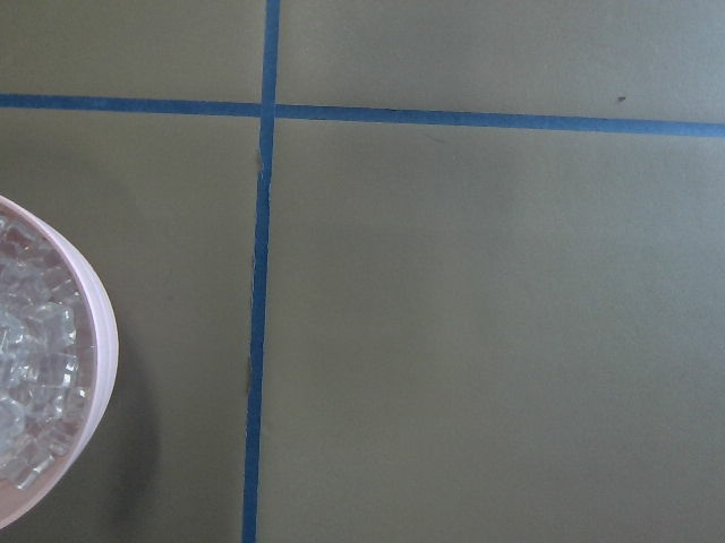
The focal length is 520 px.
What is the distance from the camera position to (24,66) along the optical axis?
1.240ft

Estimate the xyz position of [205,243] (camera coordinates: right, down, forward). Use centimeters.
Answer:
(-11.4, -1.9, 37.8)

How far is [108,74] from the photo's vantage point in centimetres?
37.9

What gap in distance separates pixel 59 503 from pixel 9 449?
7.9cm

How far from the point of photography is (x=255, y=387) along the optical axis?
1.231 ft

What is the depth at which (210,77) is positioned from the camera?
38.1cm

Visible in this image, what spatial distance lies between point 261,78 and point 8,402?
0.268m

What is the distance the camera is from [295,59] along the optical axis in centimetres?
38.3

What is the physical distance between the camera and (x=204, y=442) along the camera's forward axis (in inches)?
14.68

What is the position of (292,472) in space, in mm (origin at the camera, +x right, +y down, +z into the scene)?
(-51, 145, 374)

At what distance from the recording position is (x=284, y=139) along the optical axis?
1.251ft

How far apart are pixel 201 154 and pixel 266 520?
0.267m

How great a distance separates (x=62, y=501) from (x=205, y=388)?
0.419 feet

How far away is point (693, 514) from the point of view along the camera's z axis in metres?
0.380

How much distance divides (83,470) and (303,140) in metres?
0.282

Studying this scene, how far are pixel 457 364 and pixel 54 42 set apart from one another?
375 millimetres

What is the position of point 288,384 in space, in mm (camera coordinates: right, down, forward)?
(-54, 82, 376)

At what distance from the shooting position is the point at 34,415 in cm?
31.7
